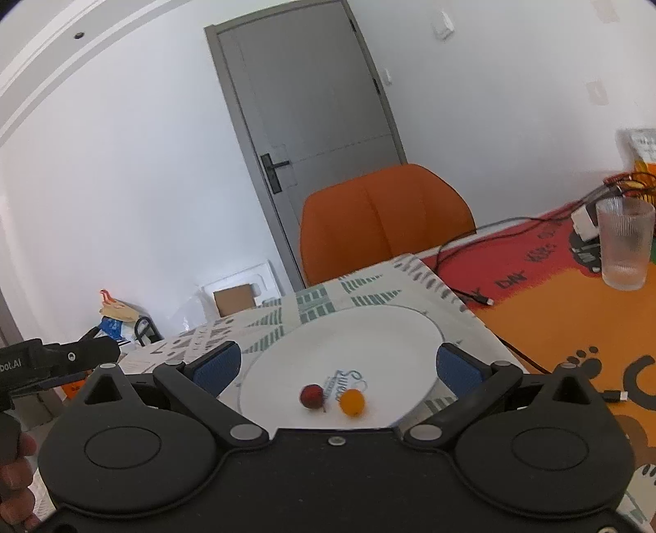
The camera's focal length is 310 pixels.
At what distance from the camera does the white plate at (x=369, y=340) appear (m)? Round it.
0.32 m
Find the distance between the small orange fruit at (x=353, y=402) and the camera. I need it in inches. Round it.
9 in
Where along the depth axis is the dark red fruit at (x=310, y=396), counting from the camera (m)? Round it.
0.26 m
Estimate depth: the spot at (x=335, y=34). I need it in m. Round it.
1.32 m
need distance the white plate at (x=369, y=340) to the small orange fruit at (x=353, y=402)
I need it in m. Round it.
0.10 m
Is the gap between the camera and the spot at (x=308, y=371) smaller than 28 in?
Yes
